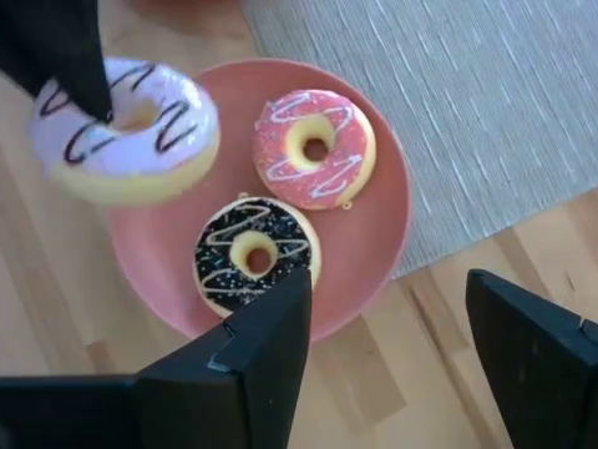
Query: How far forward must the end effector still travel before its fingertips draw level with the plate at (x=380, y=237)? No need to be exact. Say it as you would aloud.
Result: One hundred sixty-eight millimetres
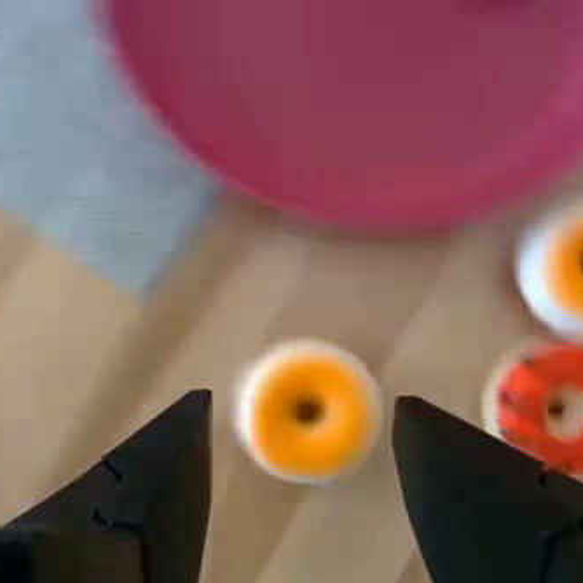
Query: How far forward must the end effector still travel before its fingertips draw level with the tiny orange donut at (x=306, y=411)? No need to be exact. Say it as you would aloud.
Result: One hundred eleven millimetres
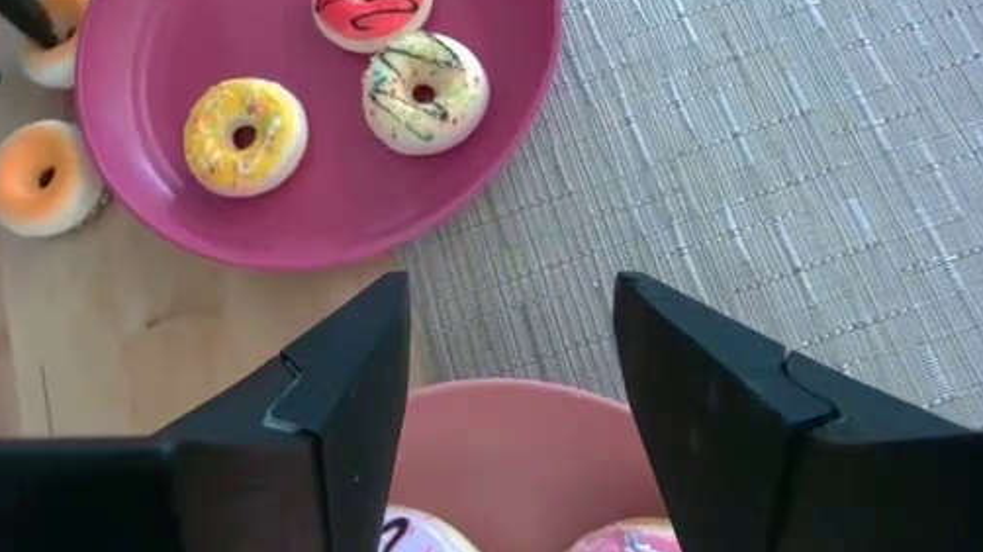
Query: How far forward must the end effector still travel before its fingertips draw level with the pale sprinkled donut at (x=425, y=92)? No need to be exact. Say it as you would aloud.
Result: One hundred fifty-one millimetres
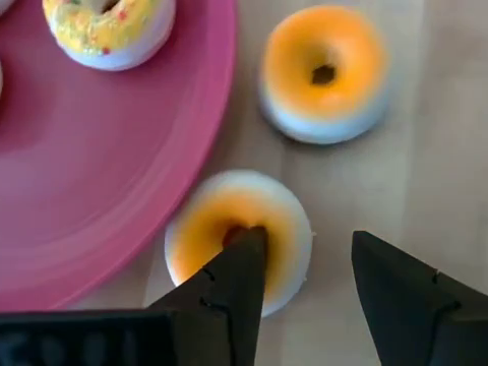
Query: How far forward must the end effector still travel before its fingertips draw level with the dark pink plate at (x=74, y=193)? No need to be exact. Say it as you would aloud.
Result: Forty millimetres
